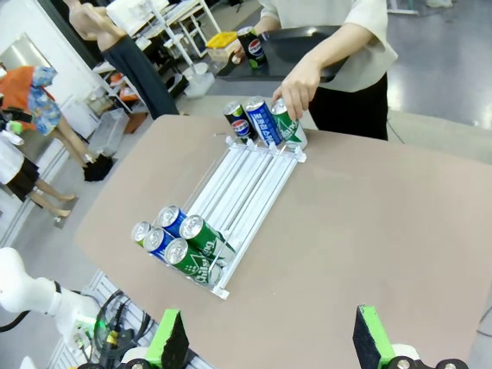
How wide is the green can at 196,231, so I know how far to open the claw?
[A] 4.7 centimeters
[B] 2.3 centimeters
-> A
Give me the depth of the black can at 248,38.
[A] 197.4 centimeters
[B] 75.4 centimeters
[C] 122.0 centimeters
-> B
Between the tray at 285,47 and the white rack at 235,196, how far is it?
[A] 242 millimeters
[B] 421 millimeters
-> B
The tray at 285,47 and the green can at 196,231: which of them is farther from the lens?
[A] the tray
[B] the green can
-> A
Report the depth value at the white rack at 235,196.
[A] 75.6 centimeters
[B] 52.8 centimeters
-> A
